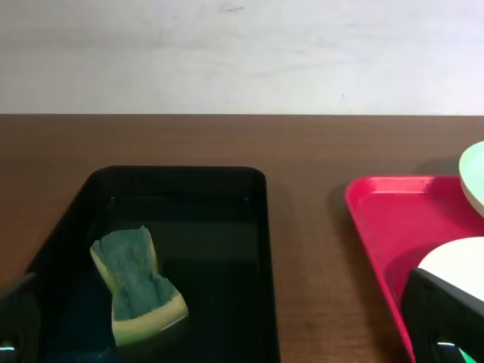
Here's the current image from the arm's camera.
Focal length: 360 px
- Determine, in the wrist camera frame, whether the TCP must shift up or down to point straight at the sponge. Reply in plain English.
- In the camera picture, the jaws need to travel toward the sponge by going down.
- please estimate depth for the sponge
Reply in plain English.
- The sponge is at a depth of 0.254 metres.
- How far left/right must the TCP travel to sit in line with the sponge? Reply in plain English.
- The left/right gap between the gripper fingers and the sponge measures 0.053 metres to the left.
